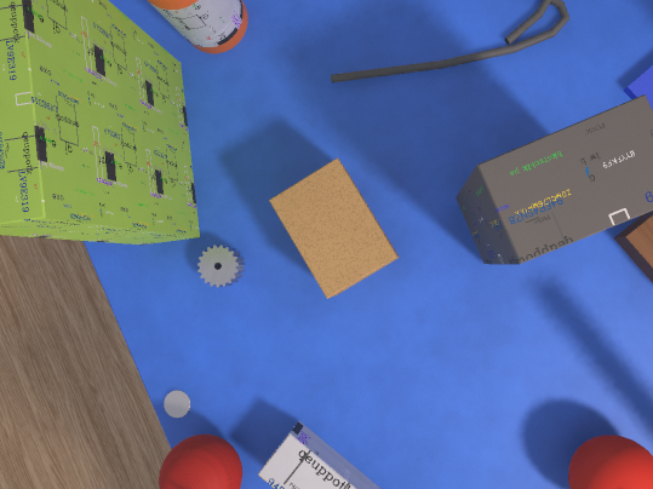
Query: In this picture, how far from the camera is the coin located at (177, 403) (cm)?
Result: 51.1 centimeters.
Query: Between the spot at pixel (337, 385) and the coin located at (177, 403), how far is it (cm)?
Result: 14.5 centimeters.
Query: 70 centimeters: is the spot at pixel (305, 436) farther than that from the camera? Reply YES or NO.
Result: NO.
Query: How far does the gear located at (221, 265) lie from the point of view of this shot (cm)?
Result: 50.9 centimeters.
Query: camera to the spot at pixel (514, 349) distance pls
In cm, please.
Result: 46.9 centimeters.
